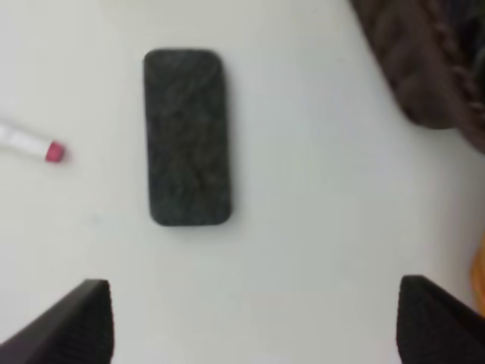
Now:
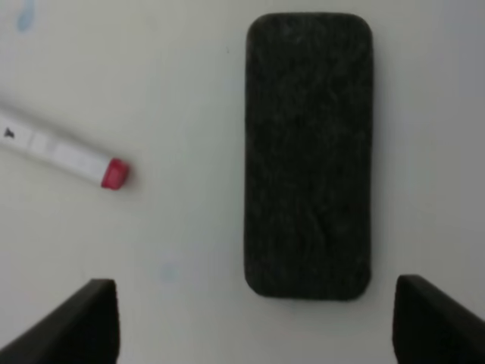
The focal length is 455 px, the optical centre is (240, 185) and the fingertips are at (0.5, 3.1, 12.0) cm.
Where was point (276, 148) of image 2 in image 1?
[165, 131]
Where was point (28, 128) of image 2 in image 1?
out of view
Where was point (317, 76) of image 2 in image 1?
[190, 86]
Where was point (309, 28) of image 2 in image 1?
[182, 57]
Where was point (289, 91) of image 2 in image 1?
[172, 95]
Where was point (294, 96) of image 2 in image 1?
[175, 98]
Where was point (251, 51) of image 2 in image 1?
[146, 71]
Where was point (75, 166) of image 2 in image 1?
[26, 147]
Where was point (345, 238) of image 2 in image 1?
[214, 185]
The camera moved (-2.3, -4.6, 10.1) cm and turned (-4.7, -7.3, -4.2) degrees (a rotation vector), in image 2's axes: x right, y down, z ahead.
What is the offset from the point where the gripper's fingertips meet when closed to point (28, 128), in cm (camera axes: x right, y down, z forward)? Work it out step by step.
Same point in image 1: out of view, so can't triangulate
Depth by eye ≈ 18.7 cm
Right of the camera = (x − centre x) × depth ÷ focal length = (28 − 240) × 18.7 ÷ 455 = -8.7 cm
Down from the camera = (y − centre y) × depth ÷ focal length = (128 − 185) × 18.7 ÷ 455 = -2.3 cm
From the fingertips = (right, down, depth) − fingertips = (-8.7, -2.3, 18.7) − (0.5, 3.1, 12.0) = (-9.2, -5.4, 6.7) cm
Between the fingers? no
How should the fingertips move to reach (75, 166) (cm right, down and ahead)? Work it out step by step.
Same point in image 1: (26, 147)
Lens distortion: small
Without the rotation = (26, 147) rotated by (4.7, 7.3, 4.2) degrees = (96, 99)
Shift in y = 99 − 166 = -67 px
Pixels from centre = 99 − 185 = -86 px
Depth = (focal length × move down − pixels from centre × move ahead) ÷ shift = (455 × (-4.6) − (-86) × 10.1) ÷ (-67) = (-2093 − (-868.6)) ÷ (-67) = -1224.4 ÷ (-67) = 18.3 cm
Right of the camera = (x − centre x) × depth ÷ focal length = (75 − 240) × 18.3 ÷ 455 = -6.6 cm
Down from the camera = (y − centre y) × depth ÷ focal length = (166 − 185) × 18.3 ÷ 455 = -0.8 cm
From the fingertips = (right, down, depth) − fingertips = (-6.6, -0.8, 18.3) − (0.5, 3.1, 12.0) = (-7.1, -3.9, 6.3) cm
Between the fingers? no
